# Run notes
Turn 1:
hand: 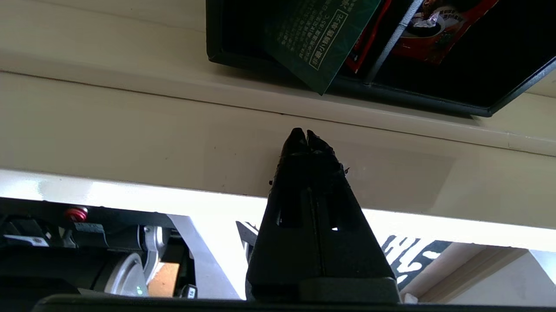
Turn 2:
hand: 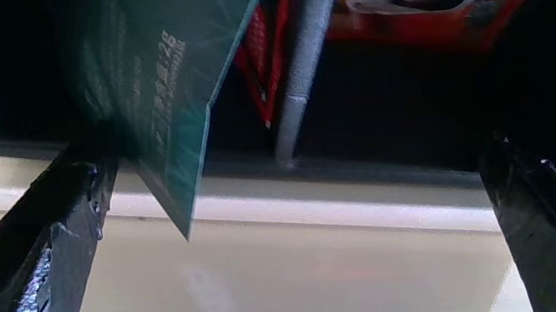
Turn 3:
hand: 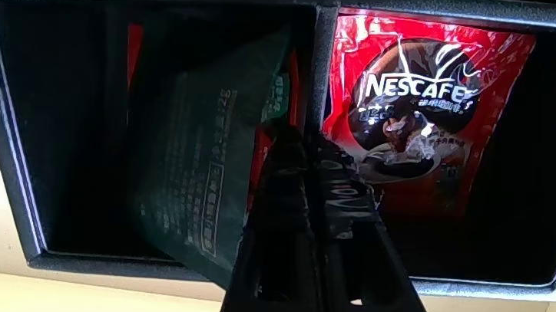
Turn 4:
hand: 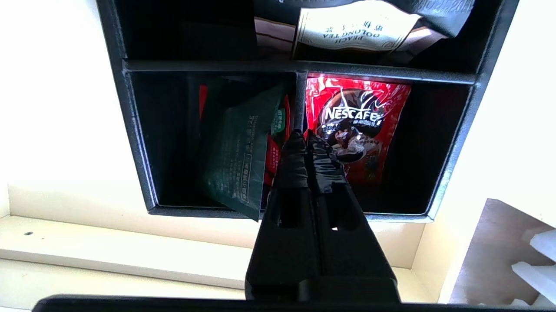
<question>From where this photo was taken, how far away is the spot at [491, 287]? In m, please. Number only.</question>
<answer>0.709</answer>
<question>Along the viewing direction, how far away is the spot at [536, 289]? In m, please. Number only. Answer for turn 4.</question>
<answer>0.667</answer>
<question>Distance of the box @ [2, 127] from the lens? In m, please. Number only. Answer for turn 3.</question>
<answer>0.147</answer>
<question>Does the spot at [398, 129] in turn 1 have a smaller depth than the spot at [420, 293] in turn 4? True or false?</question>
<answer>True.</answer>
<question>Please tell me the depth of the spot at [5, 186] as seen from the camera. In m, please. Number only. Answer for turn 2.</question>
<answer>0.156</answer>
